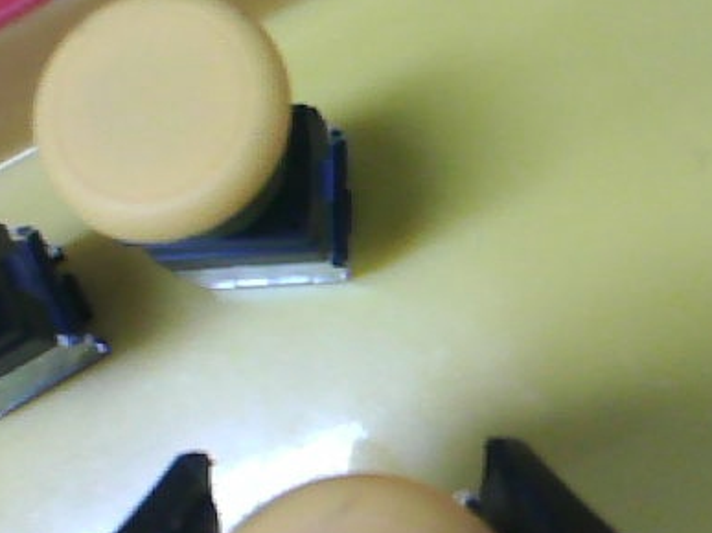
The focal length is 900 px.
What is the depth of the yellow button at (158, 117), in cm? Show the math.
Physical size ≈ 3.8 cm
Opposite edges: (48, 172), (280, 57)
Size in pixels = sqrt((280 - 48)^2 + (172 - 57)^2) = 259 px
Depth = focal length * physical size / size in pixels = 900 * 3.8 / 259 = 13.2 cm
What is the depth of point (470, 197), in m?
0.20
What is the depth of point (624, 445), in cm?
18.5
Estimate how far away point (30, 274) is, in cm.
18.4
